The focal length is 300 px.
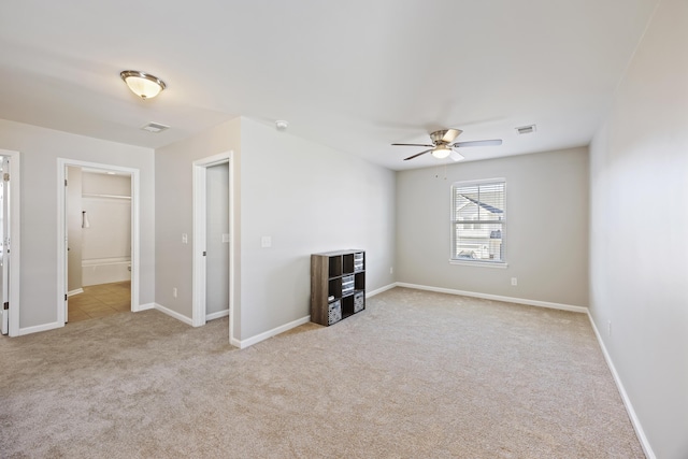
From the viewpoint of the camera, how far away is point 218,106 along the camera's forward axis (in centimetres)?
293

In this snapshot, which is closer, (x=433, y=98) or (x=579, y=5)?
(x=579, y=5)

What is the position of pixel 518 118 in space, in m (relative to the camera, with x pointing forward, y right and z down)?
(3.26, 1.91, -1.21)

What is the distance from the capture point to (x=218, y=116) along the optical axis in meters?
3.19

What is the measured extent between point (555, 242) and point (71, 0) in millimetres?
5849

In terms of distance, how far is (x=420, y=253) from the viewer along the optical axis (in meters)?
5.98

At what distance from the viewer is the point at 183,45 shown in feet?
6.39

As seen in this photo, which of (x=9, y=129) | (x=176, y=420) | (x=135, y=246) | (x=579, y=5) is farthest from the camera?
(x=135, y=246)

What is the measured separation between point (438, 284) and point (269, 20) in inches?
204

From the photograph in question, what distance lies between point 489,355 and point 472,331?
0.66 m

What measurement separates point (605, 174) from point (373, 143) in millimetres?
2643

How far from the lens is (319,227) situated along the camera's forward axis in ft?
14.1

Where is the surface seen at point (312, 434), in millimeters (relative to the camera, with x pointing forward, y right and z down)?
(1896, -202, 1309)

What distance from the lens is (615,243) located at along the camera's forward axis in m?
2.60

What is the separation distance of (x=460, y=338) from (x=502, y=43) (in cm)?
296

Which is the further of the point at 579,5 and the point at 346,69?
the point at 346,69

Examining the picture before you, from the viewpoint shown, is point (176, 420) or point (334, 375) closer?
point (176, 420)

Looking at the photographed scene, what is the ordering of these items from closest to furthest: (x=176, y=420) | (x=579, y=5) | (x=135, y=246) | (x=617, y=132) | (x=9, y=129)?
(x=579, y=5), (x=176, y=420), (x=617, y=132), (x=9, y=129), (x=135, y=246)

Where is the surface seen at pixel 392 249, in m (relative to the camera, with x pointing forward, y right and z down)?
(6.21, 1.02, 0.43)

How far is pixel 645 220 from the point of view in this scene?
1839 mm

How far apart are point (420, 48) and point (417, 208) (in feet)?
13.8

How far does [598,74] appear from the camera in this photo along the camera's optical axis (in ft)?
7.60

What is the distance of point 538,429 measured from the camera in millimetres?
1953
